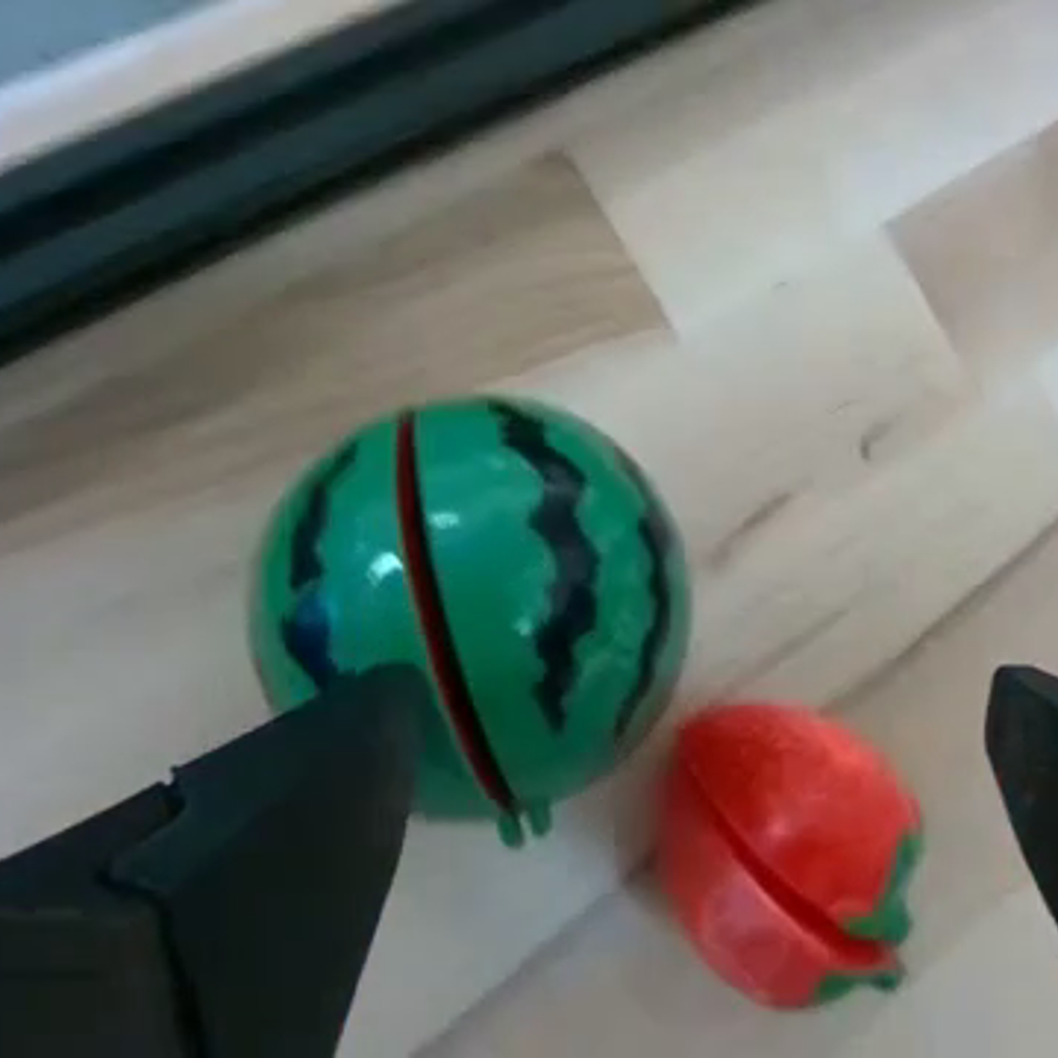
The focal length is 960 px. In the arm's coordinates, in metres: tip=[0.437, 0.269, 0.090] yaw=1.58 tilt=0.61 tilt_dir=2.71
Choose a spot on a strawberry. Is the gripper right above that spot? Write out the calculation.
Strawberry: at (786, 847)
Going straight down, the gripper lands at: (656, 707)
Offset right in the image ≈ 0.026 m
Offset up in the image ≈ -0.021 m
Image right, in the arm's axes = (cos(yaw), sin(yaw)) = (cos(1.58), sin(1.58)) = (-0.009, 1.000)
Image up, in the arm's axes = (-sin(yaw), cos(yaw)) = (-1.000, -0.009)
Move = offset right × image right + offset up × image up = 0.026 × (-0.009, 1.000) + (-0.021) × (-1.000, -0.009) = (0.021, 0.026) m
Goal = tip + move = (0.437, 0.269) + (0.021, 0.026) = (0.458, 0.295) m
Distance to move = √(0.021² + 0.026²) = 0.033 m
Lined up (within 0.02 m)? 0.033 ≥ 0.02, so no
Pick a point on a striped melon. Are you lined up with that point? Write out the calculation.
Striped melon: at (468, 601)
Going straight down, the gripper lands at: (656, 707)
Offset right in the image ≈ -0.027 m
Offset up in the image ≈ 0.012 m
Image right, in the arm's axes = (cos(yaw), sin(yaw)) = (cos(1.58), sin(1.58)) = (-0.009, 1.000)
Image up, in the arm's axes = (-sin(yaw), cos(yaw)) = (-1.000, -0.009)
Move = offset right × image right + offset up × image up = -0.027 × (-0.009, 1.000) + 0.012 × (-1.000, -0.009) = (-0.012, -0.027) m
Goal = tip + move = (0.437, 0.269) + (-0.012, -0.027) = (0.425, 0.242) m
Distance to move = √((-0.012)² + (-0.027)²) = 0.030 m
Lined up (within 0.02 m)? 0.030 ≥ 0.02, so no
